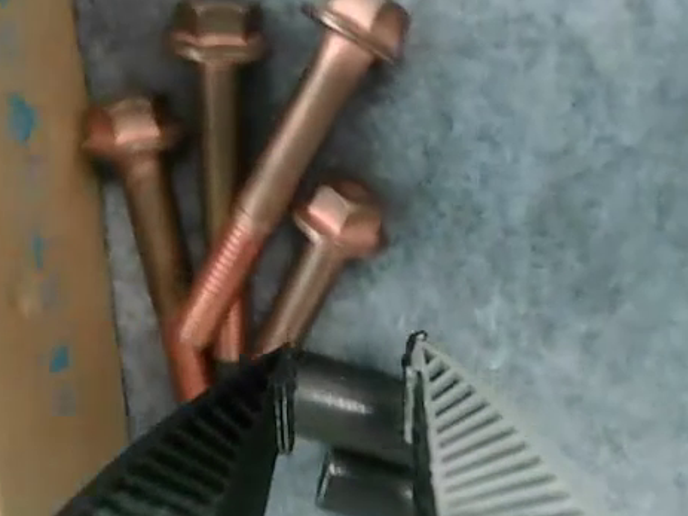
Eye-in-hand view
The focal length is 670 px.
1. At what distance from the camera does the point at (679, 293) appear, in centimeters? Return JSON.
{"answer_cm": 13.9}
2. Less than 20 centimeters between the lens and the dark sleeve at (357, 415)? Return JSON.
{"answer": true}
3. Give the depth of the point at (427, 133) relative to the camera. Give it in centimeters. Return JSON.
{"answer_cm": 13.3}
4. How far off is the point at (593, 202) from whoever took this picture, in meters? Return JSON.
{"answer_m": 0.134}
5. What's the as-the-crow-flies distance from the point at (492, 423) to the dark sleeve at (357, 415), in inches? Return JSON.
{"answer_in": 1.8}
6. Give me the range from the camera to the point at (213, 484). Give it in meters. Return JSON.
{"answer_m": 0.094}
